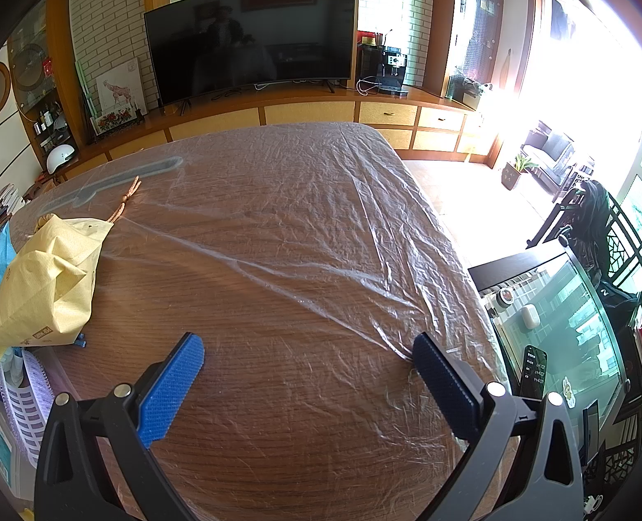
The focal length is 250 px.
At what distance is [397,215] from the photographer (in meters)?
0.174

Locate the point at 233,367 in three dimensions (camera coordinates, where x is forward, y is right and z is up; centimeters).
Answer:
(10.6, -4.1, -5.0)

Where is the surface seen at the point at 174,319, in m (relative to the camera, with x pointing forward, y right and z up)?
(0.118, -0.079, -0.032)

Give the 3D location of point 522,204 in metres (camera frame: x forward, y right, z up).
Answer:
(1.583, 1.684, 0.484)

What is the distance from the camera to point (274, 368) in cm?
10.7

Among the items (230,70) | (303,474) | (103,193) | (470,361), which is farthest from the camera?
(230,70)

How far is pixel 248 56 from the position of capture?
112.4 cm

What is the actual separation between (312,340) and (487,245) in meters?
1.495

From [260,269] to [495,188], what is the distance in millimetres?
2196

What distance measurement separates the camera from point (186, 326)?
11.7 cm

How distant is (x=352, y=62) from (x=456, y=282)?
5.657ft

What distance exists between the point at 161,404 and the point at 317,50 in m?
1.763

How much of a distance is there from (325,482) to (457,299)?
0.119m

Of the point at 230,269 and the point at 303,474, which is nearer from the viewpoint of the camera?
the point at 303,474

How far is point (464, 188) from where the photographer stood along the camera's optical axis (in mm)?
1591

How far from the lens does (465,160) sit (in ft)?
6.104

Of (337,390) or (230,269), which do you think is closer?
(337,390)

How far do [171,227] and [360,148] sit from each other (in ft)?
0.615

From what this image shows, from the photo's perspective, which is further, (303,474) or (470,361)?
(470,361)

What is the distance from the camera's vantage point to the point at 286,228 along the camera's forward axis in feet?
0.531

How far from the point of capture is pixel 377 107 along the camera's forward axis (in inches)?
54.93

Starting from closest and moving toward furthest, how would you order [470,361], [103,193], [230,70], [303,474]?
[303,474] → [470,361] → [103,193] → [230,70]

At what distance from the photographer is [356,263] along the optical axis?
0.146 m
